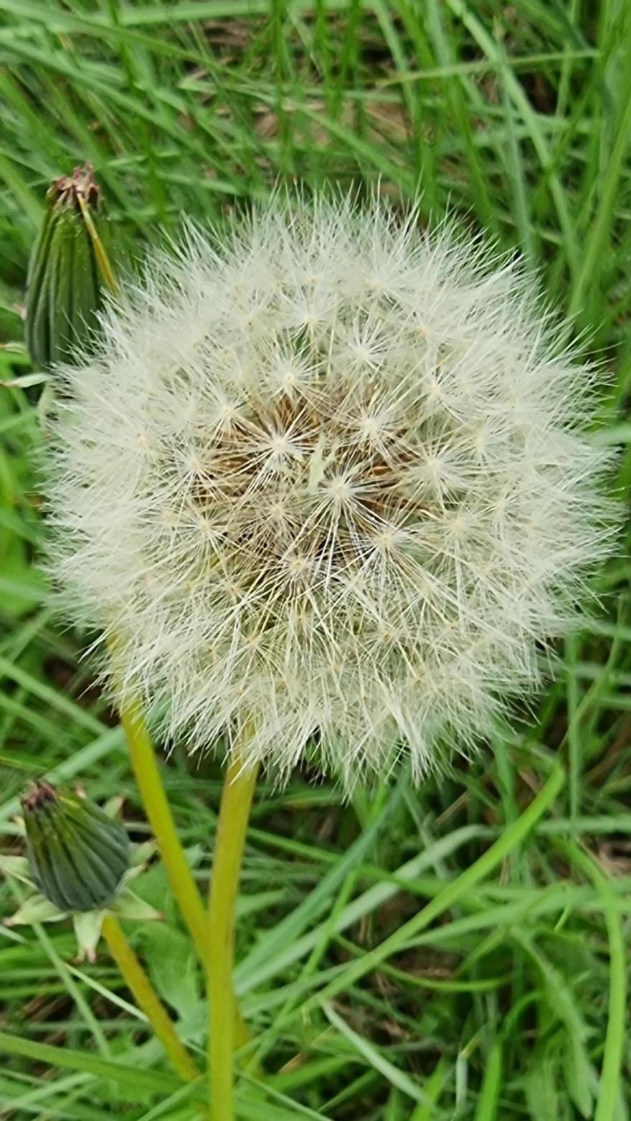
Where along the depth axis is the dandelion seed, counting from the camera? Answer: 16.9 centimeters
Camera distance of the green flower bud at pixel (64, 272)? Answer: 16.7 centimeters
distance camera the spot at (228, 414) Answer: 17.3 centimeters
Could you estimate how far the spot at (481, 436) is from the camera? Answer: 17.4 centimeters
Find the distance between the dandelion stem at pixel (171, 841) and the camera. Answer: 18.5 centimeters
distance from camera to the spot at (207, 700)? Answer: 17.4 centimeters
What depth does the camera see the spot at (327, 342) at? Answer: 17.8 centimeters
